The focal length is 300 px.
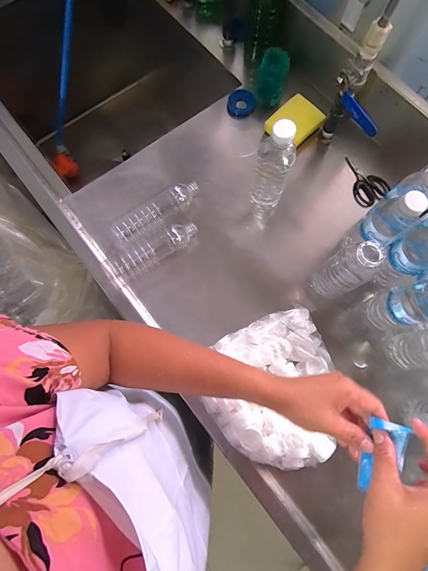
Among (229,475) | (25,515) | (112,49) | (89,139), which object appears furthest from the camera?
(229,475)

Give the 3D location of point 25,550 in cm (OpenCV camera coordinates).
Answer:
(-10.2, 14.3, 16.5)

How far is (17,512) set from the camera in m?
0.175

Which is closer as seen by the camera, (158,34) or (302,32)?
(302,32)

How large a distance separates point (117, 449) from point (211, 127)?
1.965 feet

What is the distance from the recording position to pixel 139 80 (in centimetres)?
109.5

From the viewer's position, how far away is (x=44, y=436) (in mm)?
216

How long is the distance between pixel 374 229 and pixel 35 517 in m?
0.488

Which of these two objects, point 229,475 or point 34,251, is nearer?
point 34,251

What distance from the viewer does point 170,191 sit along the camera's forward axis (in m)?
0.550

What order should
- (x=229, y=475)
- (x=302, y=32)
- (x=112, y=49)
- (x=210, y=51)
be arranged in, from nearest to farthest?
1. (x=302, y=32)
2. (x=210, y=51)
3. (x=112, y=49)
4. (x=229, y=475)

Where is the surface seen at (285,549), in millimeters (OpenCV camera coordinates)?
(249, 926, 1067)

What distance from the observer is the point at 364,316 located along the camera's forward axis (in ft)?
1.700

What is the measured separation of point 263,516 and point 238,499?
0.117m

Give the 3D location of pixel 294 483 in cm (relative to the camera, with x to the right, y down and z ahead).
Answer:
(12.0, 29.5, 45.4)

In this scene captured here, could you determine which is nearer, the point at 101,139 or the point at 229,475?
the point at 101,139

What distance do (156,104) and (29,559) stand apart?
126.3cm

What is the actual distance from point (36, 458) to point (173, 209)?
17.77 inches

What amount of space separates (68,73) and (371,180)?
36.54 inches

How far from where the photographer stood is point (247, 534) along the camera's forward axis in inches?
44.93

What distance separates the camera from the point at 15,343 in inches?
9.89

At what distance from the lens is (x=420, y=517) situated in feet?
0.854

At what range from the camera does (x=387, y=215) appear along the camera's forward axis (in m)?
0.436
